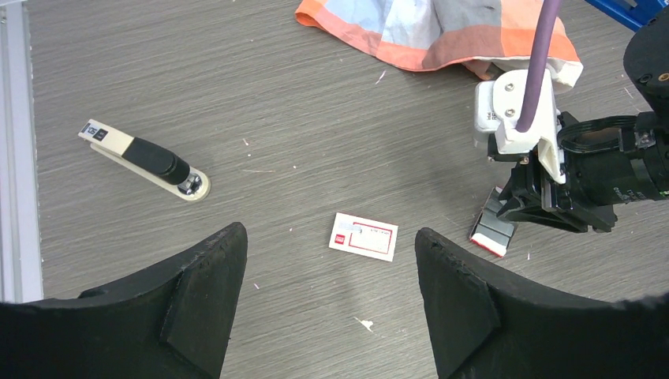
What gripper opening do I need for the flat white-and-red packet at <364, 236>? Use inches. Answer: 1.5in
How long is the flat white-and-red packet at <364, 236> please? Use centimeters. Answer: 6.9cm
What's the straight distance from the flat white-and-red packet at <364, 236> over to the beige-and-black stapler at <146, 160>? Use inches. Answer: 9.0in
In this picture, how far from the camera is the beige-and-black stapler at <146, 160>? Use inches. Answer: 12.9in
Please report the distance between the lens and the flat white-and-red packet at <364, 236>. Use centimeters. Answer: 36.1cm
